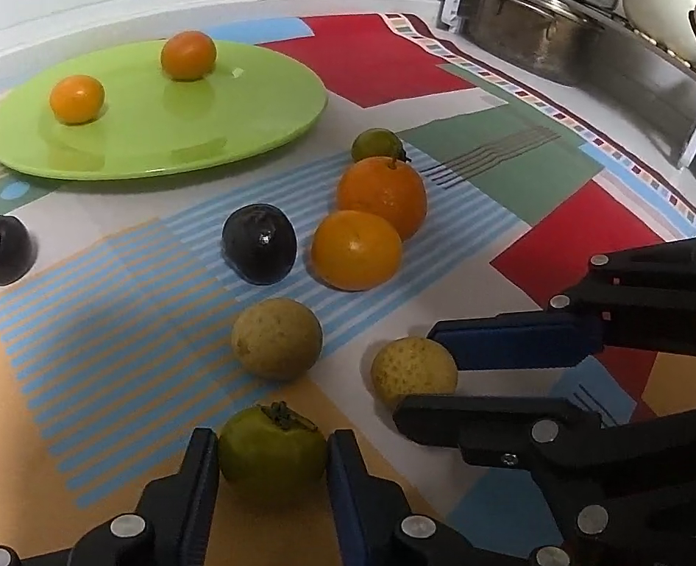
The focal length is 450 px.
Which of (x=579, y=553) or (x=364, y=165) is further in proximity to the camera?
(x=364, y=165)

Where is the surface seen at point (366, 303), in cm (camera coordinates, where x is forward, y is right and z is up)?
(17.7, 0.7, -0.8)

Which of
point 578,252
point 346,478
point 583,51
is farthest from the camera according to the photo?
point 583,51

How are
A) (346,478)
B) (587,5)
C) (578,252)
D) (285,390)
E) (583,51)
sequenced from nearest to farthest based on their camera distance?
(346,478)
(285,390)
(578,252)
(587,5)
(583,51)

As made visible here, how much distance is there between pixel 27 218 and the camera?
17.5 cm

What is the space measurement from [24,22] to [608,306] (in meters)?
0.41

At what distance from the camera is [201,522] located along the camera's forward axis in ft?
0.26

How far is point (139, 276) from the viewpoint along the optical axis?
0.16m

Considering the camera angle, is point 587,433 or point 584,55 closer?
point 587,433

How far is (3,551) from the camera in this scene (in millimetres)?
51

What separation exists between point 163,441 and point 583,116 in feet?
1.76

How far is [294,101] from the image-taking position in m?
0.27

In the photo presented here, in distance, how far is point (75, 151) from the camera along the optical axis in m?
0.20

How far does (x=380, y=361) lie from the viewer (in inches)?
5.54

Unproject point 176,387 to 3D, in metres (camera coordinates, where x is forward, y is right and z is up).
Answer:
(0.135, -0.055, -0.033)

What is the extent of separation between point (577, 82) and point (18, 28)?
0.67m

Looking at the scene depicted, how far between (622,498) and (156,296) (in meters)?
0.16

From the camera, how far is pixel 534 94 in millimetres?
458

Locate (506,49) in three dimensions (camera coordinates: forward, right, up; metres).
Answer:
(0.534, 0.226, 0.318)

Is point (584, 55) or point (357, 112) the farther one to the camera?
point (584, 55)

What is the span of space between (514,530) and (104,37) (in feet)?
1.36

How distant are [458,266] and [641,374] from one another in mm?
108

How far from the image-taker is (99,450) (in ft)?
0.37
